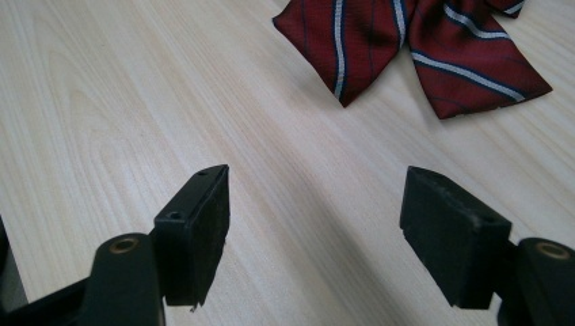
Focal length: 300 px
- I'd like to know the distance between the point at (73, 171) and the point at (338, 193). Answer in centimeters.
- 15.9 cm
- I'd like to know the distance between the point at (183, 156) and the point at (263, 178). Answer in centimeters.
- 5.0 cm
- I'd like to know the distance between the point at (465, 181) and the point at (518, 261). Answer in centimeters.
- 10.0 cm
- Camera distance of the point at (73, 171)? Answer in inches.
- 7.0 in
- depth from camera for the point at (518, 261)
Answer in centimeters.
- 6.2 cm
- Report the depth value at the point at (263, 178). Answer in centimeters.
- 16.3 cm
